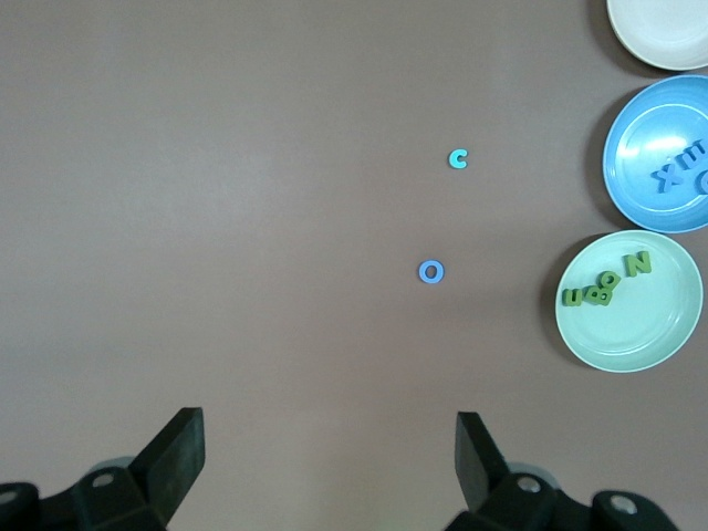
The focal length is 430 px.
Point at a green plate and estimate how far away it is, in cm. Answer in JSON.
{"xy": [625, 329], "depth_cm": 60.0}
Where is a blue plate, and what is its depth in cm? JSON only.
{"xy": [655, 159], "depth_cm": 56.5}
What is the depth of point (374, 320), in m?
0.613
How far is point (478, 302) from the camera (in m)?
0.606
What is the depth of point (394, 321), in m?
0.613
